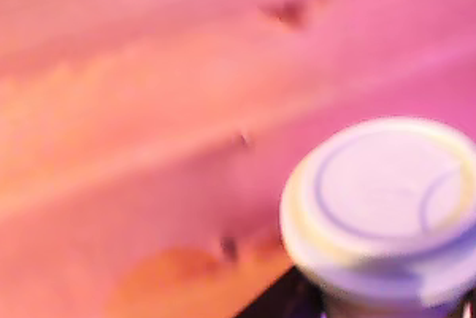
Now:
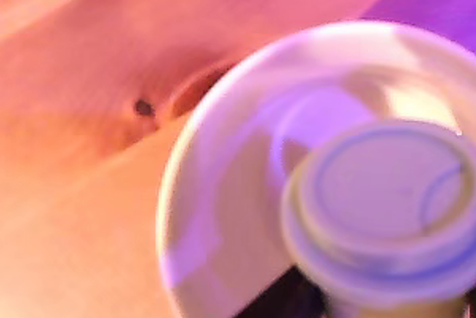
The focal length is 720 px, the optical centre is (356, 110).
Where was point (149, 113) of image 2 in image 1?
[232, 249]
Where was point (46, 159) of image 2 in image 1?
[136, 280]
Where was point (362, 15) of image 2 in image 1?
hidden
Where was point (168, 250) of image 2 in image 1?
out of view
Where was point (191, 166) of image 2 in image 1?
hidden
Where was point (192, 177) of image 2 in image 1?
hidden
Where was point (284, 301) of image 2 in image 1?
on the gripper
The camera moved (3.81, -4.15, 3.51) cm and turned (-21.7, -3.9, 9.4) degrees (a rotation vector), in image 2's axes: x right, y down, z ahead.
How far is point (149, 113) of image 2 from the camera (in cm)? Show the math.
Match in image 1: (232, 249)
Lens distortion: small
With the camera's turn undone = (232, 249) rotated by (21.7, 3.9, -9.4) degrees = (284, -12)
Parallax in x = 284 - 149 = 135 px
Pixels from centre = 284 - 356 = -72 px
Depth = (focal length * move right - pixels from centre * move ahead) / parallax = (720 * 3.81 - (-72) * 3.51) / 135 = (2743.2 - (-252.72)) / 135 = 2995.92 / 135 = 22.2 cm
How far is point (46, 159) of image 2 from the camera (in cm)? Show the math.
Match in image 1: (136, 280)
Lens distortion: small
With the camera's turn undone = (136, 280) rotated by (21.7, 3.9, -9.4) degrees = (201, 32)
Parallax in x = 201 - 46 = 155 px
Pixels from centre = 201 - 356 = -155 px
Depth = (focal length * move right - pixels from centre * move ahead) / parallax = (720 * 3.81 - (-155) * 3.51) / 155 = (2743.2 - (-544.05)) / 155 = 3287.25 / 155 = 21.2 cm
